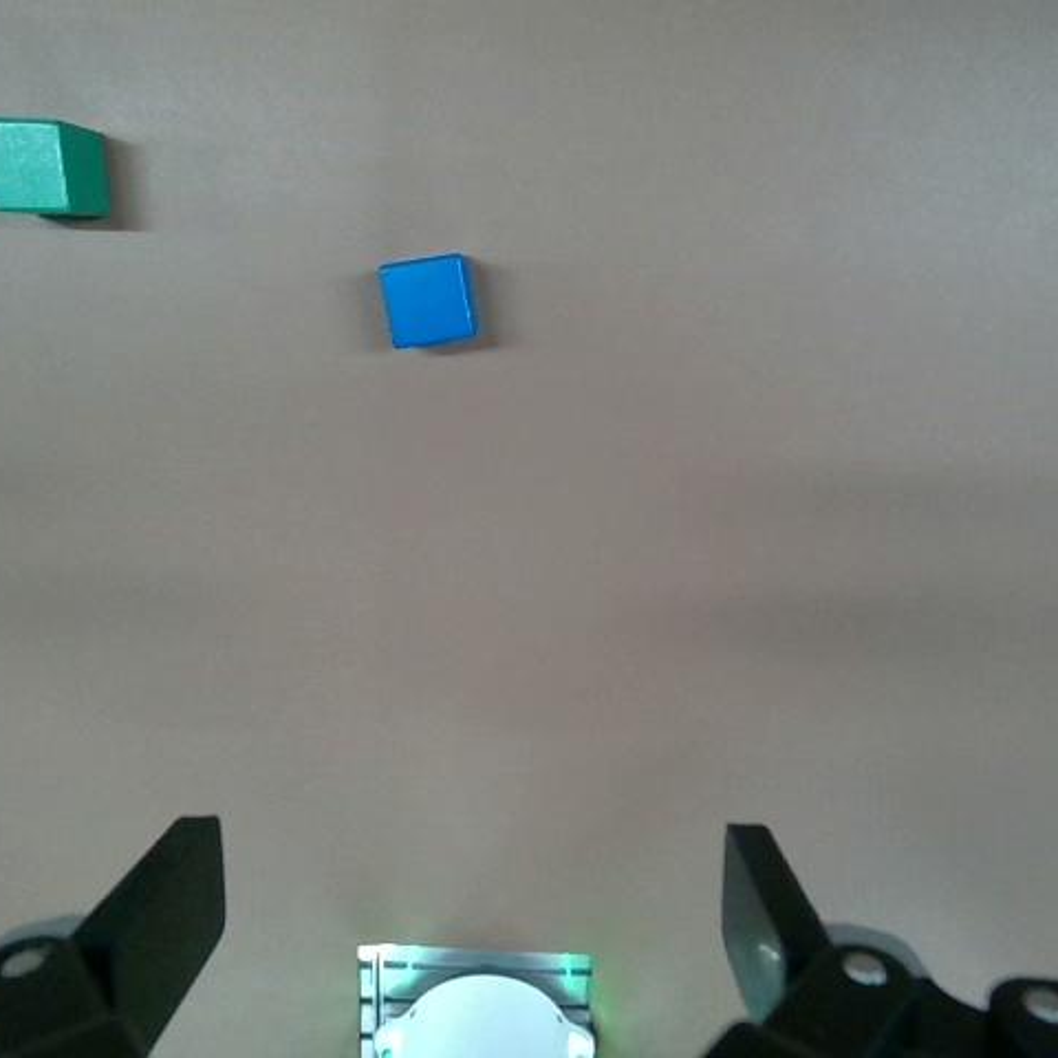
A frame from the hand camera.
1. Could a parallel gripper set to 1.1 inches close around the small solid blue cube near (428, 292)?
no
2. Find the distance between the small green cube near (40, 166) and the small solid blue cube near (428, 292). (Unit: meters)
About 0.229 meters apart.
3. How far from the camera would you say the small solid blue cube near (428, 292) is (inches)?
Depth: 20.0 inches.
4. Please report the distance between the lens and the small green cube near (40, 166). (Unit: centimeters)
48.1 centimeters, roughly.
